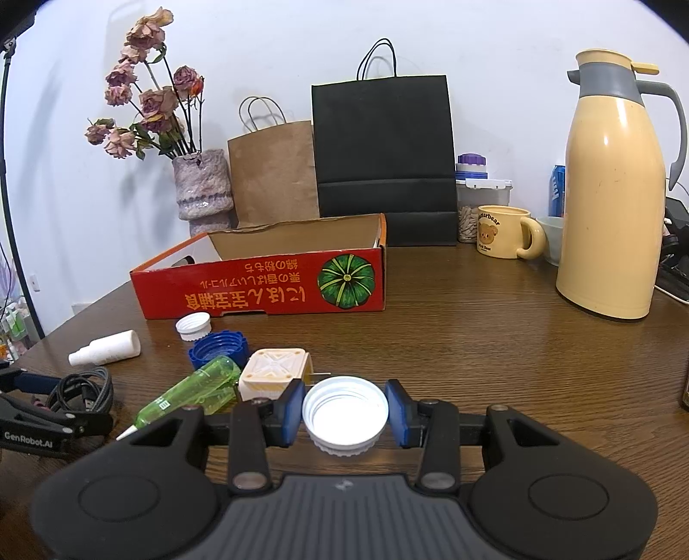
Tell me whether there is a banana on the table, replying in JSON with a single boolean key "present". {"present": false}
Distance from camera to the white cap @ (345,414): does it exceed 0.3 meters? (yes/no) no
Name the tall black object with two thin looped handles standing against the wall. A black paper bag
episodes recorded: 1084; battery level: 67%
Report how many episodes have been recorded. 1084 episodes have been recorded.
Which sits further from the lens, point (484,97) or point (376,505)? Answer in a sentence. It would be point (484,97).
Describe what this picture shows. A black gripper with blue fingertips holds a white cap over a brown wooden table with a red open box, a vase of dried flowers, paper bags, a mug and a large pale yellow jug.
